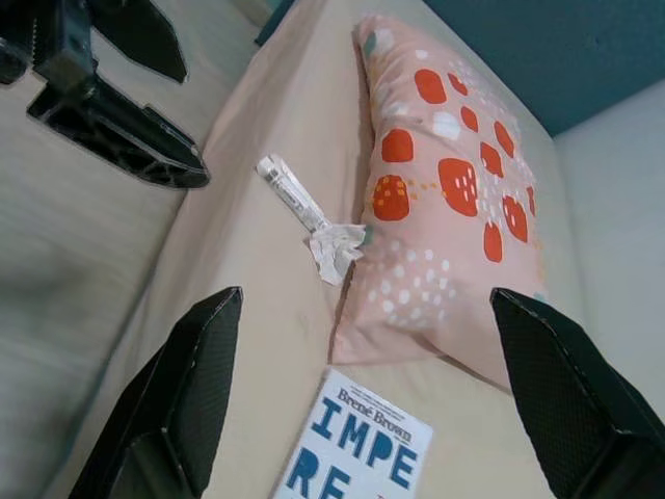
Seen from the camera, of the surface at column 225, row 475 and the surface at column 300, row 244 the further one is the surface at column 300, row 244.
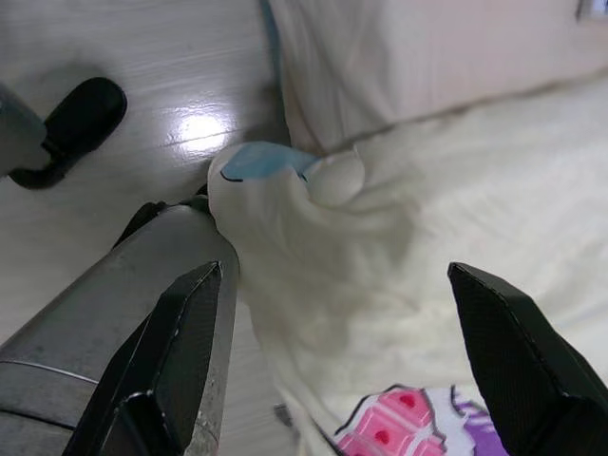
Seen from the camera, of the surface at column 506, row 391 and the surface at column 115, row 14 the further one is the surface at column 115, row 14.
